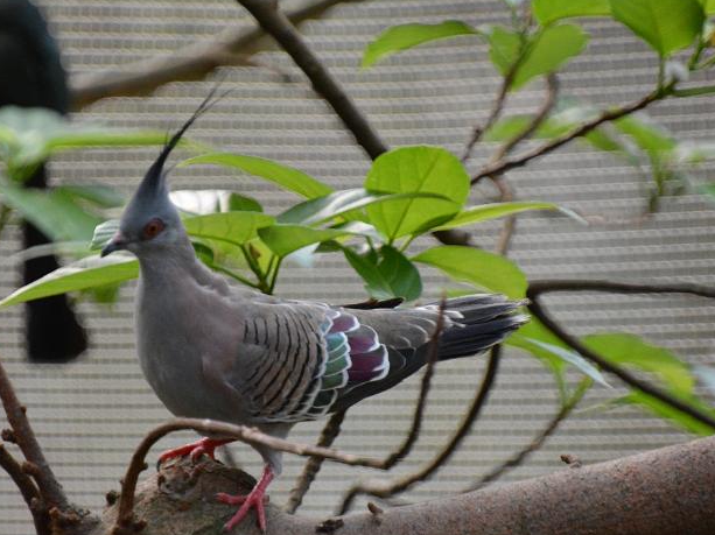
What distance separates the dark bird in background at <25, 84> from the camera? 185 cm
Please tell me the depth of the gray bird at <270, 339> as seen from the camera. 112 cm
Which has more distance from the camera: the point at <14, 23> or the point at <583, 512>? The point at <14, 23>
